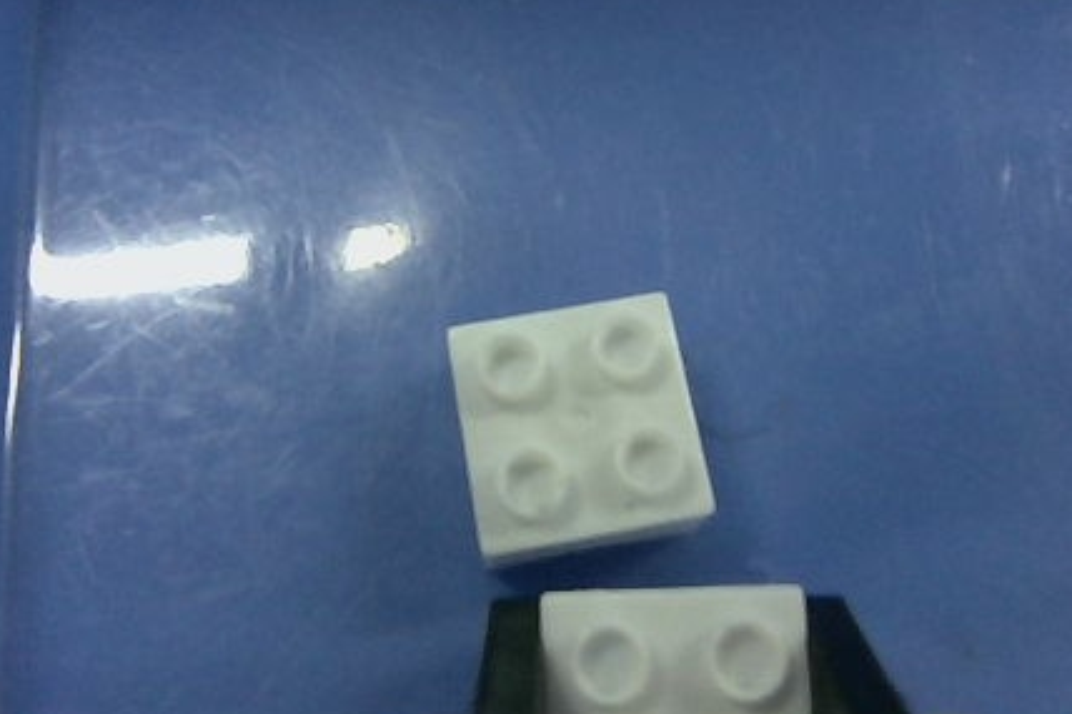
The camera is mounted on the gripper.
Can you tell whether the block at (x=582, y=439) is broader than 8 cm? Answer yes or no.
No
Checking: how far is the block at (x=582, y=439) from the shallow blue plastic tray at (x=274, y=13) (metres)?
About 0.096 m
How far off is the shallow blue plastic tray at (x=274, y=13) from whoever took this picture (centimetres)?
About 20.2 cm
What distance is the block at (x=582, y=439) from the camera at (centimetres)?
About 15.8 cm
